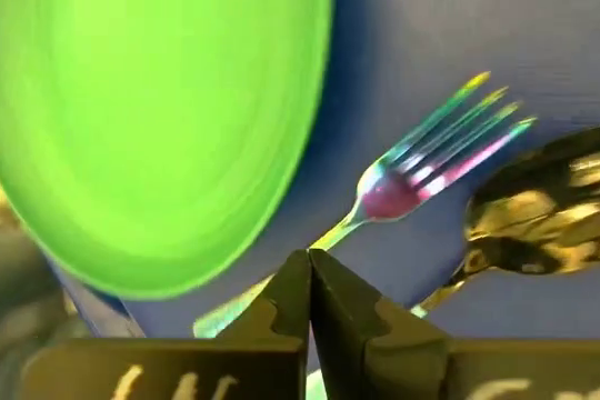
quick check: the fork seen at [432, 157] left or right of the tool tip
right

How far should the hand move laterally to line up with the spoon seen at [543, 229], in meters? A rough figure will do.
right 0.08m

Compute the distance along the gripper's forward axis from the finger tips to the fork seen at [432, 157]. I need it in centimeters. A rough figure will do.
4cm

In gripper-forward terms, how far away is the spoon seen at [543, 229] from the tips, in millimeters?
13mm

